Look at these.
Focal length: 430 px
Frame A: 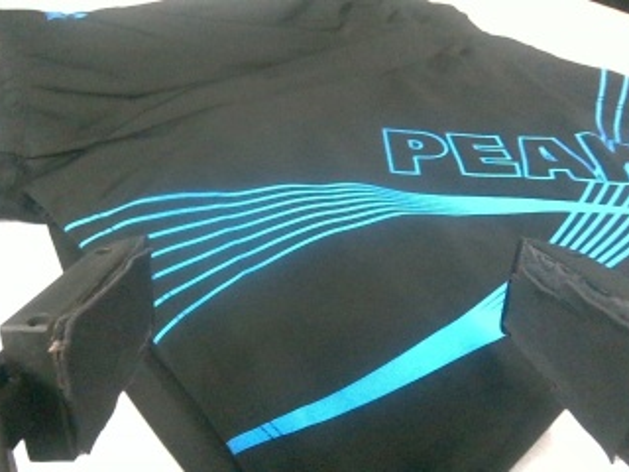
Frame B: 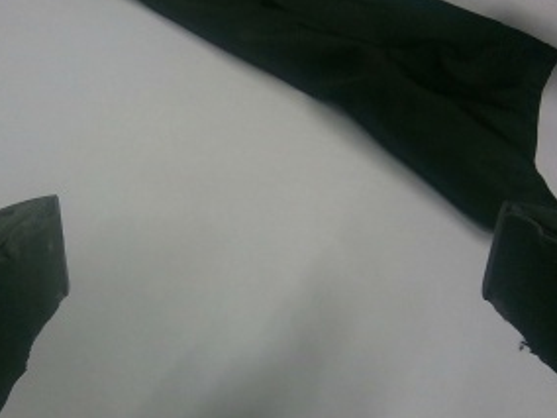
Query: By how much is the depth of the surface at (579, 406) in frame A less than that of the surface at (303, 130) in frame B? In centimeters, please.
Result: 15.5 cm
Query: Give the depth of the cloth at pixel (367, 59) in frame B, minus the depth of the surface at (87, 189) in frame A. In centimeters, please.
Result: 6.2 cm
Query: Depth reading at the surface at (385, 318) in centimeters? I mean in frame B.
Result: 17.5 cm
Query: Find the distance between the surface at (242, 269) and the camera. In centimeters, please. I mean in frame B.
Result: 16.9 cm
